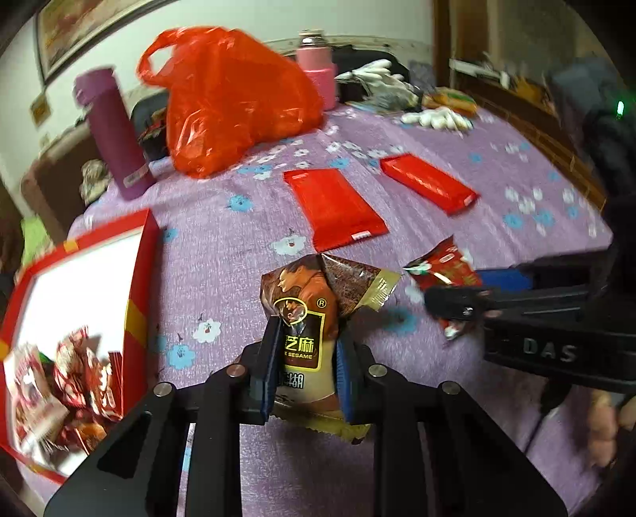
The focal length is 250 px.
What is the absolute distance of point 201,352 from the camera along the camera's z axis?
143mm

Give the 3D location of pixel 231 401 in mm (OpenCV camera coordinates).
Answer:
(-23, 42, 63)

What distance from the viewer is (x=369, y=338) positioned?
141 mm

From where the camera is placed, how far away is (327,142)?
309 millimetres

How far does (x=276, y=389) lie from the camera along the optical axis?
0.273ft

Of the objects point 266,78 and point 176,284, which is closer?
point 176,284

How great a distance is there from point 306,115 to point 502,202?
298 millimetres

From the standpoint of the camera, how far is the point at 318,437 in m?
0.104

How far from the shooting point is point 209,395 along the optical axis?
0.206 feet

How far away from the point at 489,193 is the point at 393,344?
0.740 feet

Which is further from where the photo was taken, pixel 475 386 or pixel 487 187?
pixel 487 187

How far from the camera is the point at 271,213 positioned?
8.95 inches

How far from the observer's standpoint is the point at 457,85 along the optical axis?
3.178 ft

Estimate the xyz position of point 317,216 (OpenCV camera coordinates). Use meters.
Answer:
(0.009, -0.036, 0.199)

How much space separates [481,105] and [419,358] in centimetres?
138.9

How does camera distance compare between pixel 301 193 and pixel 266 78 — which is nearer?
pixel 301 193

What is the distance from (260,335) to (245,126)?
0.276 meters
